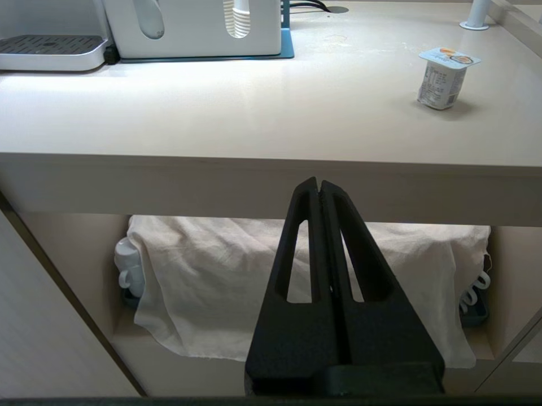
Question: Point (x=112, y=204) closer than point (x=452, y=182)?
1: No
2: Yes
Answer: 1

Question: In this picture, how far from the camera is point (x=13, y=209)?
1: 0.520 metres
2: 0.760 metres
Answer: 1

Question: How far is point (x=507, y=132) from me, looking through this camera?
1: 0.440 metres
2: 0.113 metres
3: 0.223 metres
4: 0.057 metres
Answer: 1

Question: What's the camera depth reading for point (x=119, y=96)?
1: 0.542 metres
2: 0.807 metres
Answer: 1

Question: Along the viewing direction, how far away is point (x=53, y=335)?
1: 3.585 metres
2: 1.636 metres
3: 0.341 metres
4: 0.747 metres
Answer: 4

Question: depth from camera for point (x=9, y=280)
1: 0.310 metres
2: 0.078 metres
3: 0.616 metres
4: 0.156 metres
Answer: 3

